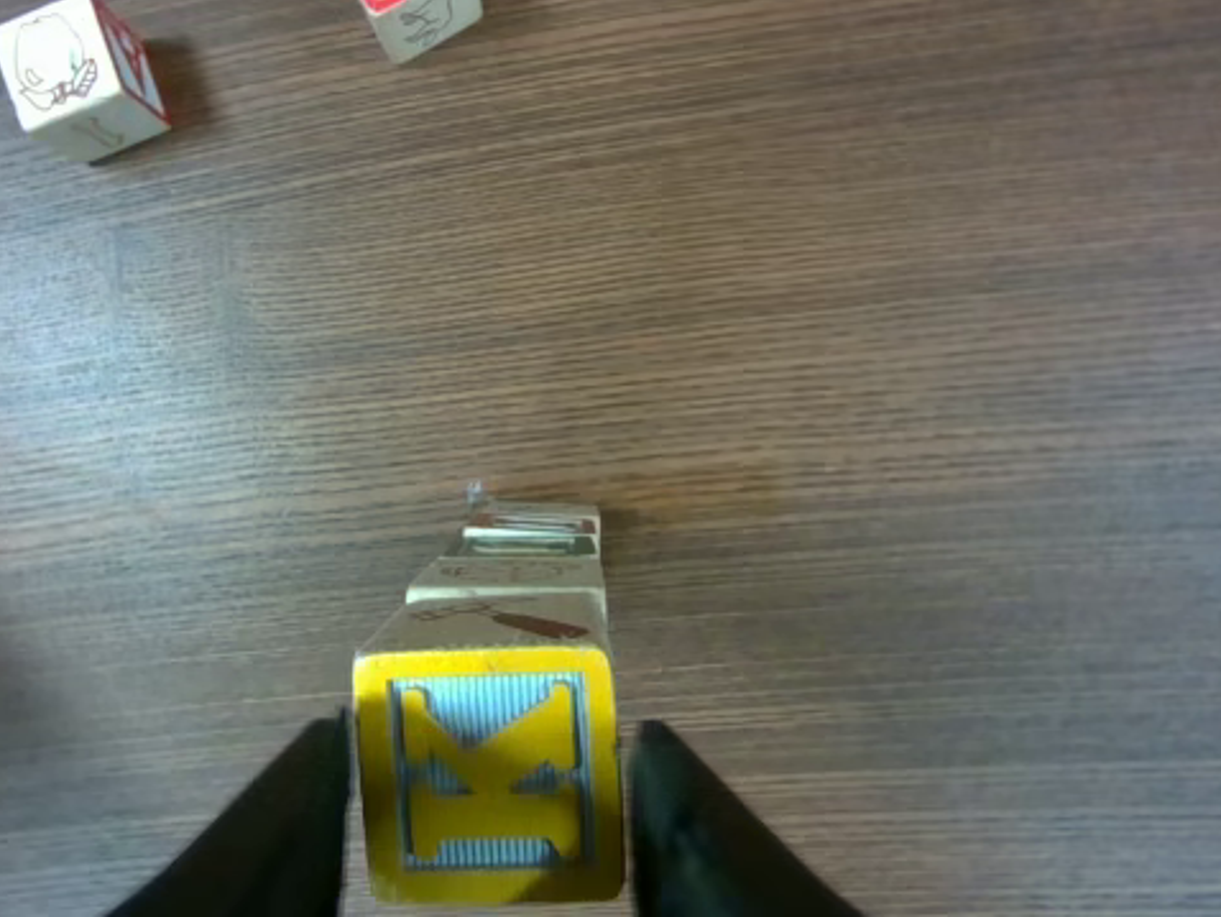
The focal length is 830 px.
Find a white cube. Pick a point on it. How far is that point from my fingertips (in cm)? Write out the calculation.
Where the fingertips would meet: at (488, 759), depth ≈ 9.5 cm
White cube: at (70, 49), depth ≈ 22.2 cm
Ahead = object depth - fingertip depth = 22.2 - 9.5 = 12.7 cm
Right of the fingertips ≈ -11.3 cm
Down from the fingertips ≈ -14.4 cm
Total distance = sqrt(ahead^2 + right^2 + down^2) = sqrt(12.7^2 + (-11.3)^2 + (-14.4)^2) = 22.3 cm
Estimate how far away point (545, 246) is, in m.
0.241
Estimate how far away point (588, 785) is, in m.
0.087
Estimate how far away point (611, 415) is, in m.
0.240
